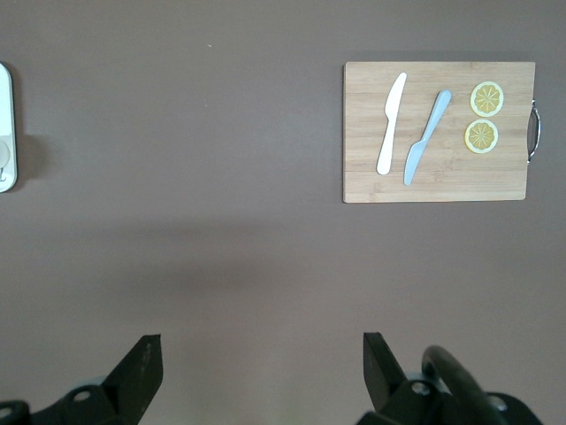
**how wide the wooden cutting board is? Answer in inches. Leave out the unit.**
13.0

**In this picture, how far from the camera is the wooden cutting board? Answer in inches. Leave out the unit.**
23.8

